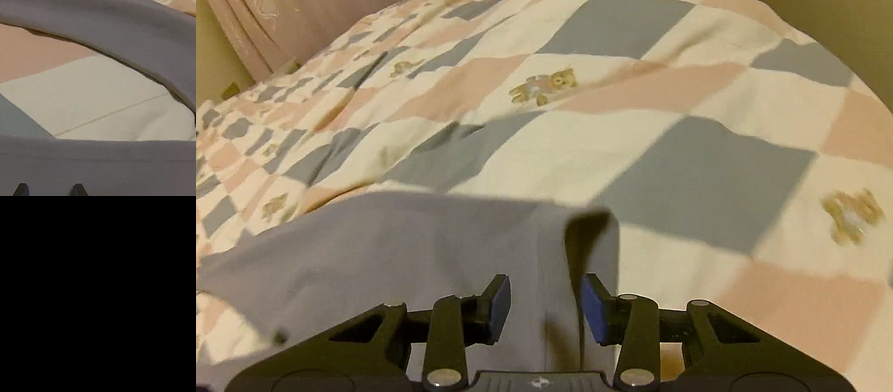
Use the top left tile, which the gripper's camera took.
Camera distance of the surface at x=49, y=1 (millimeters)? 299 millimeters
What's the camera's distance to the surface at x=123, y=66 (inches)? 11.2 inches
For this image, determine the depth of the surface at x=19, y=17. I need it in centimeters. 28.2 centimeters
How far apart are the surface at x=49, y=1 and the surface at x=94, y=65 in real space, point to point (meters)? 0.115 meters
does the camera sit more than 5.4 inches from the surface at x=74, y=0 yes
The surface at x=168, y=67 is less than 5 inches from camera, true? no
